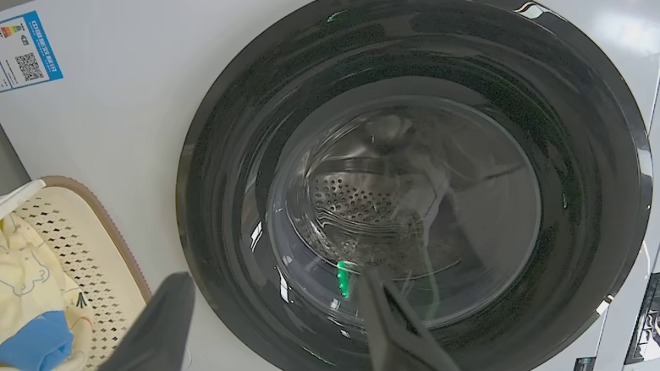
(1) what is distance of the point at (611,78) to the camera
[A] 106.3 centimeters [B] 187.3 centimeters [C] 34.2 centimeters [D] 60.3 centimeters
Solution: [C] 34.2 centimeters
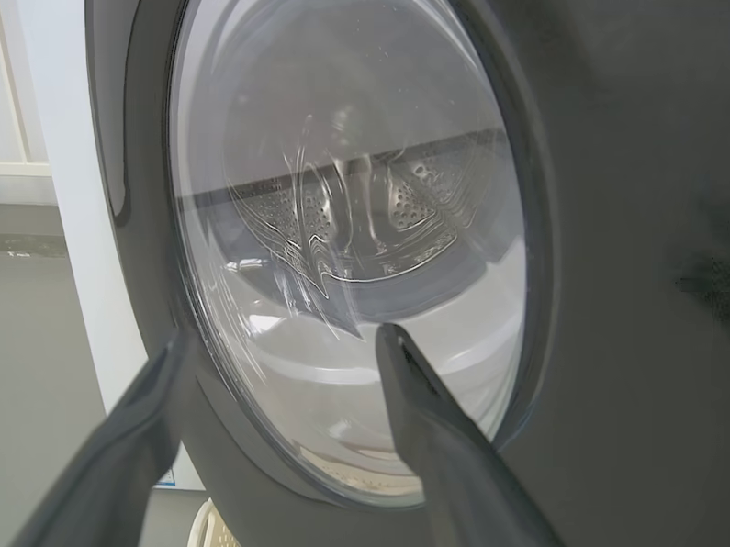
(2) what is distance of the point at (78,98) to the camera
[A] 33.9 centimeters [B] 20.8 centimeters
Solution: [A] 33.9 centimeters
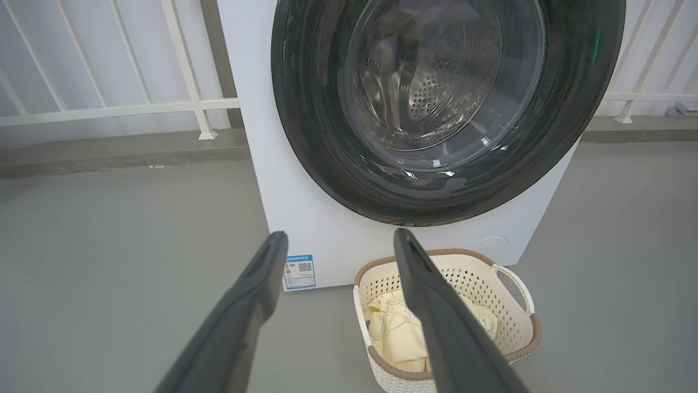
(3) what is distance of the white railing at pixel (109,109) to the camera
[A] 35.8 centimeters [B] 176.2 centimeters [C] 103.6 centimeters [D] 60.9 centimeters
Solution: [C] 103.6 centimeters
